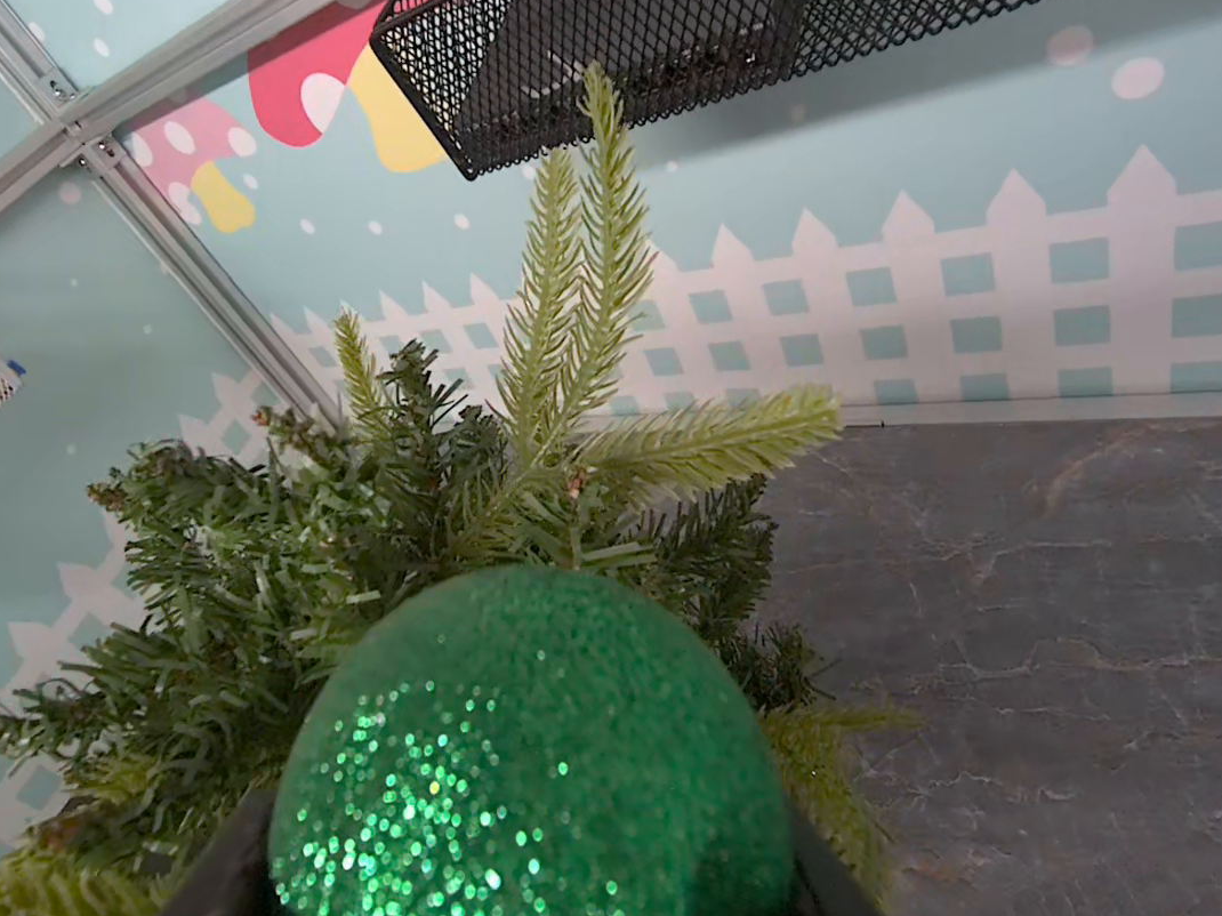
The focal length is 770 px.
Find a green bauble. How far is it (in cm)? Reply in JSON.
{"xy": [533, 864], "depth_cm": 7.0}
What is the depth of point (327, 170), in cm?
69.8
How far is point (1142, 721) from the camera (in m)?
0.384
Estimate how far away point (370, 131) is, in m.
0.647
